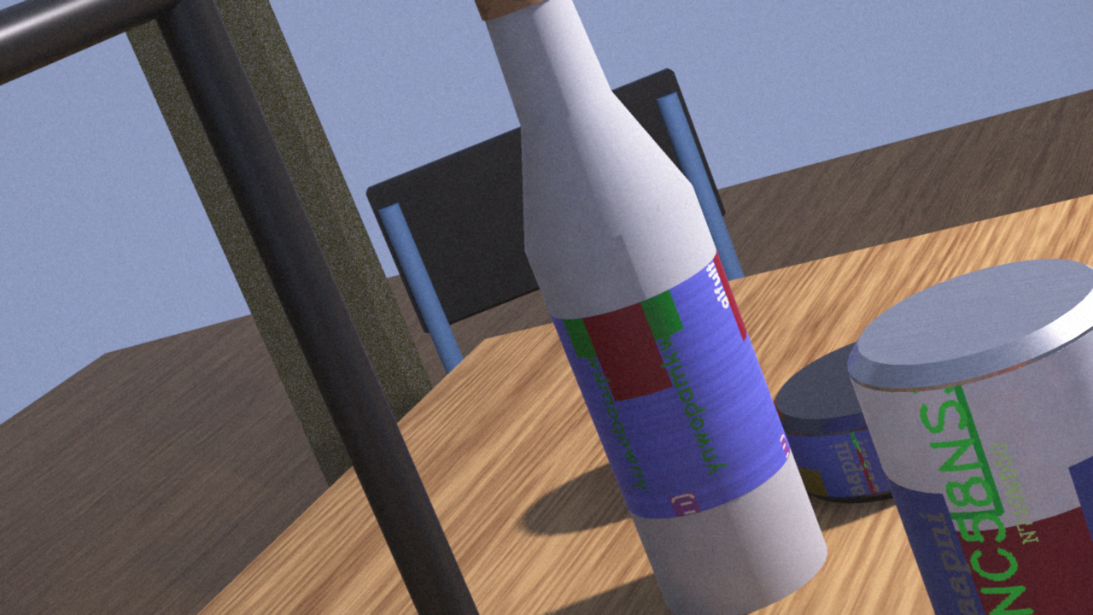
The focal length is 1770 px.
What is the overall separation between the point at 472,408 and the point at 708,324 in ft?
1.223

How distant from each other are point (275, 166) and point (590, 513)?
0.945 feet

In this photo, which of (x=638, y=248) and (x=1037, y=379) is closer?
(x=1037, y=379)

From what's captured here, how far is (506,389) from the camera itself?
0.944m

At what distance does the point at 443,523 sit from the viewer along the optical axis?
78.9 cm

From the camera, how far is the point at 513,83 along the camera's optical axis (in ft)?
1.872

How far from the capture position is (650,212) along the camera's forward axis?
56.5 cm

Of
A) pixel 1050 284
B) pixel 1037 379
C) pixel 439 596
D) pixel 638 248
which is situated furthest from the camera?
pixel 638 248

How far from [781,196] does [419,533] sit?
454.7cm

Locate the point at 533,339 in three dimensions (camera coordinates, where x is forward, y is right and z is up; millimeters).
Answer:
(1017, -8, -18)

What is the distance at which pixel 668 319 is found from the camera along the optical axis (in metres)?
0.570

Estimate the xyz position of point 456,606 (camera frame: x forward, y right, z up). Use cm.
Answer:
(52.4, -2.7, -8.8)

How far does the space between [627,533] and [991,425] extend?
31.5cm

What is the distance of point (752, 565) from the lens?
1.944ft

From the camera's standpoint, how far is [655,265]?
1.859 feet

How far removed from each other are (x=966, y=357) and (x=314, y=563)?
464mm

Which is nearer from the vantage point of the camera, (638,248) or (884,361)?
(884,361)

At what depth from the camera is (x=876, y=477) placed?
0.633 metres

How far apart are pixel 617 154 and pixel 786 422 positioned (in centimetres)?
14.2

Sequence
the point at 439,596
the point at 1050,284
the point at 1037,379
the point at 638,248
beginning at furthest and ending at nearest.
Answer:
the point at 638,248, the point at 439,596, the point at 1050,284, the point at 1037,379

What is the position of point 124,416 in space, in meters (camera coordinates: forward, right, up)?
(5.511, -1.314, -0.339)

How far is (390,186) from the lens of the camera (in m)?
2.245
